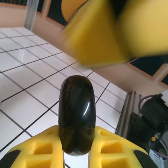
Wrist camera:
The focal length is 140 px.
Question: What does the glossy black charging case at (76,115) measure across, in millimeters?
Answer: 20

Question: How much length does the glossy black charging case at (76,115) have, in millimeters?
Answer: 46

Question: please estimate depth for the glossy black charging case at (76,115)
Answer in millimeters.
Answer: 69

